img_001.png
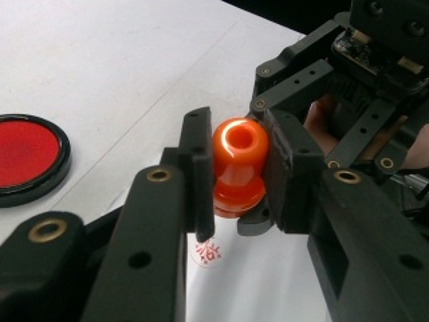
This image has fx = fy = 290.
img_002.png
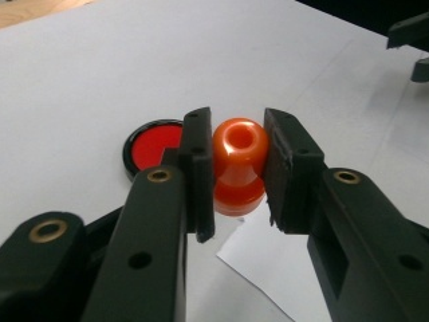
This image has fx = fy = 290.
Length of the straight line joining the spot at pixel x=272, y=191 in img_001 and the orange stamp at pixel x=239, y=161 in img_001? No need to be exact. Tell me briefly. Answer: About 14 mm.
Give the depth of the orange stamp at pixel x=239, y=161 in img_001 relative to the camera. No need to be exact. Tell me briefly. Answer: Estimated at 94 mm.
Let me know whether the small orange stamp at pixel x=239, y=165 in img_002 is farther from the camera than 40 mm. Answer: Yes
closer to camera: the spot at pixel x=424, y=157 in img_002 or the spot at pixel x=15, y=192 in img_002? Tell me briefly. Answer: the spot at pixel x=15, y=192 in img_002
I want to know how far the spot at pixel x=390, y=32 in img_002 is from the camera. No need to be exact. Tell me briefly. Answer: It's roughly 291 mm from the lens.
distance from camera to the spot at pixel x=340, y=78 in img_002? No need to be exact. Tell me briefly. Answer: Approximately 344 mm.
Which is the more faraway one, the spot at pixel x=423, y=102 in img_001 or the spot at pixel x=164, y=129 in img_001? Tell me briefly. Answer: The spot at pixel x=164, y=129 in img_001 sits farther back.
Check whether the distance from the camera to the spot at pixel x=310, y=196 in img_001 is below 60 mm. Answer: No
